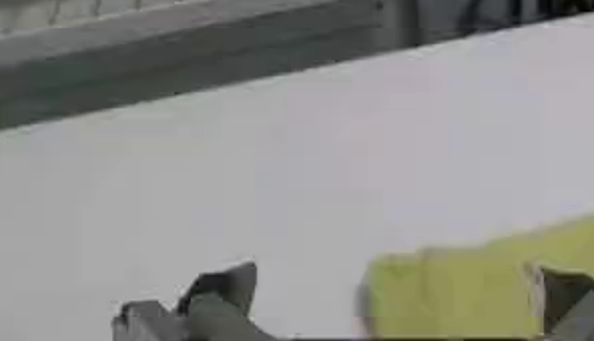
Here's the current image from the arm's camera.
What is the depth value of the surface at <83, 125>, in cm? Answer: 47.5
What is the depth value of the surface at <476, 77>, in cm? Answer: 44.6
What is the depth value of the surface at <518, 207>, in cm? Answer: 31.8
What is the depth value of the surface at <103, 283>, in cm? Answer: 32.3
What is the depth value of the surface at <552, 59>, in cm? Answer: 45.0
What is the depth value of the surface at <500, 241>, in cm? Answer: 29.6
